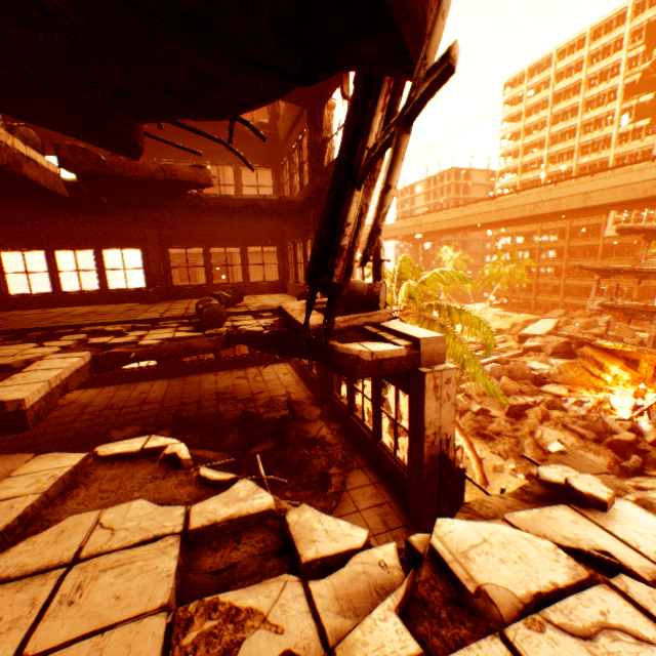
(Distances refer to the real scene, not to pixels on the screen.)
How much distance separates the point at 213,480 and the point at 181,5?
2780 mm

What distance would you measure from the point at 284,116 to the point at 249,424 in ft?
32.5

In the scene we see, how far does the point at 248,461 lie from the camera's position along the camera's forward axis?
5.98 metres

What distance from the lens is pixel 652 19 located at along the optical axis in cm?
4050

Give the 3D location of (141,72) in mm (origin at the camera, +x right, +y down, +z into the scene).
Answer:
(-963, -1324, 1698)

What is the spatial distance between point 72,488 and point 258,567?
223 centimetres

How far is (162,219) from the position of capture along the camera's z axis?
968cm

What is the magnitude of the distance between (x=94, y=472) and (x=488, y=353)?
15.3 m

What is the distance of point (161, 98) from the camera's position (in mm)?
1926

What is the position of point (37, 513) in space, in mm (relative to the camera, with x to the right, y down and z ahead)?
(-2185, 1391, 2467)

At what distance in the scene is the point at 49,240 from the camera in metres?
11.0

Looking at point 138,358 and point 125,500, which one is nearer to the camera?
point 125,500

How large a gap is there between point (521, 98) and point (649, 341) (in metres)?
54.0

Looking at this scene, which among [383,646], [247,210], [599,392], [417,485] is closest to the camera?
[383,646]

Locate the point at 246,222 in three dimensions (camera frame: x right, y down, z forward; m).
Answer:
(-2.74, -3.53, 11.02)

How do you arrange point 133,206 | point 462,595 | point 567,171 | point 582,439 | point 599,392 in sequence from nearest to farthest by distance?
point 462,595
point 133,206
point 582,439
point 599,392
point 567,171

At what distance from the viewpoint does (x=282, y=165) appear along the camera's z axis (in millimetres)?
12688

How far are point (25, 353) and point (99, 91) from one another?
198 inches

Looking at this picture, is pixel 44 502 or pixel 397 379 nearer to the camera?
pixel 44 502

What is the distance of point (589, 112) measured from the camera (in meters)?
47.9

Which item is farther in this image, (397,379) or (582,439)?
(582,439)

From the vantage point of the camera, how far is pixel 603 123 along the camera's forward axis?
46531mm

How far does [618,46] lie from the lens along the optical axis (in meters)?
44.0
